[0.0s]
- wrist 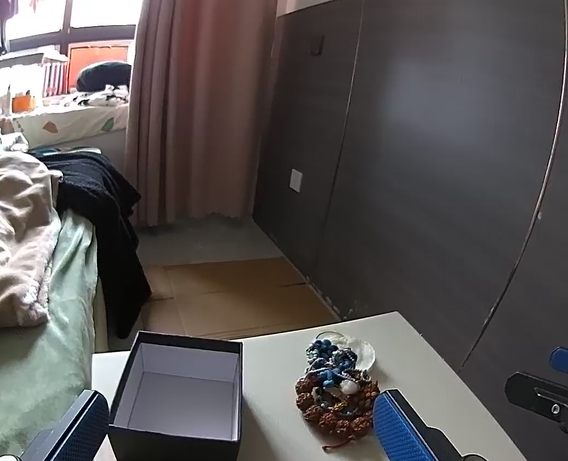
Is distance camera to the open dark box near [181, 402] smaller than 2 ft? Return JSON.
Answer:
{"result": true}
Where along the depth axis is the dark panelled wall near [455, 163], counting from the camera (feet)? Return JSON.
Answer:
{"result_ft": 2.5}
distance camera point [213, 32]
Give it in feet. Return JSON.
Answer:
{"result_ft": 4.4}
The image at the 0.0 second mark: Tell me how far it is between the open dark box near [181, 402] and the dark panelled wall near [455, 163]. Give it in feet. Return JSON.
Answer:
{"result_ft": 2.6}
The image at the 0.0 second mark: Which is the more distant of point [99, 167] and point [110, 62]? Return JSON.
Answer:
{"result": "point [110, 62]"}
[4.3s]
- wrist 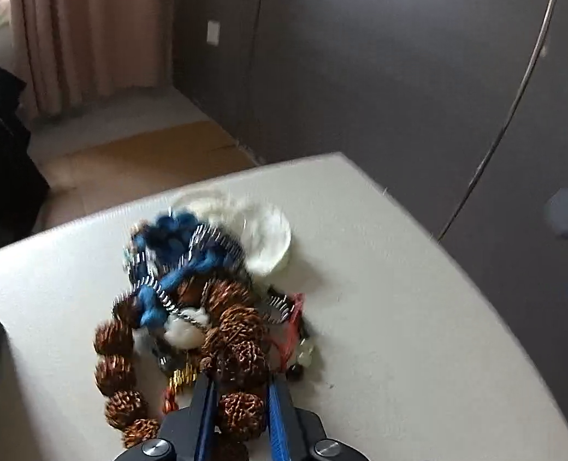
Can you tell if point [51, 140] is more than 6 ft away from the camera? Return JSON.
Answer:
{"result": false}
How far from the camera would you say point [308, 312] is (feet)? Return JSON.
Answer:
{"result_ft": 0.6}
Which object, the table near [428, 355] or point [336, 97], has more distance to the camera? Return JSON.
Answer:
{"result": "point [336, 97]"}
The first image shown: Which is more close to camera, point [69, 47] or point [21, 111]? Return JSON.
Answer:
{"result": "point [21, 111]"}
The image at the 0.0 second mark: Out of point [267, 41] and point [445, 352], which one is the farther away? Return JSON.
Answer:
{"result": "point [267, 41]"}
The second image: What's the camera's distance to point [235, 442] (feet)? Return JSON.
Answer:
{"result_ft": 0.3}
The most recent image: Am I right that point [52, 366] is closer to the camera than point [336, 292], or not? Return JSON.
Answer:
{"result": true}
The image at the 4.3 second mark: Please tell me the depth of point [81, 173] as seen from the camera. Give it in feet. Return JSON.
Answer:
{"result_ft": 3.0}
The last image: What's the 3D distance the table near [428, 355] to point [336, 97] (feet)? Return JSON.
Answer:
{"result_ft": 2.2}
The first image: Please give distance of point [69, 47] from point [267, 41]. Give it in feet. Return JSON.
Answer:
{"result_ft": 4.9}
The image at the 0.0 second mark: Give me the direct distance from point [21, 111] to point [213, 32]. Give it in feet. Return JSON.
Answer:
{"result_ft": 3.6}
